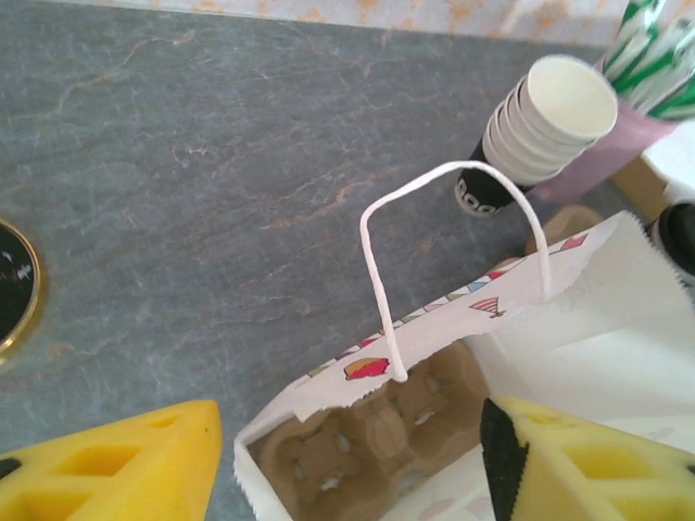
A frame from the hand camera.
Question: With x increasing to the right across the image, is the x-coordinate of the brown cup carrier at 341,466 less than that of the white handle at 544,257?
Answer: yes

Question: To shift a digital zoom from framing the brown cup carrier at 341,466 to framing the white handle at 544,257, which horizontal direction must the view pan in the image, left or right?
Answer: right

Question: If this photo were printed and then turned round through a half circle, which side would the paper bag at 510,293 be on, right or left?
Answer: left

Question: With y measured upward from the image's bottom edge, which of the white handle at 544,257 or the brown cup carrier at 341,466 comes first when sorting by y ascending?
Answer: the brown cup carrier

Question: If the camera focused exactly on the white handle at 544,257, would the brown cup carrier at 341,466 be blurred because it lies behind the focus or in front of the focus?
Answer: behind the focus

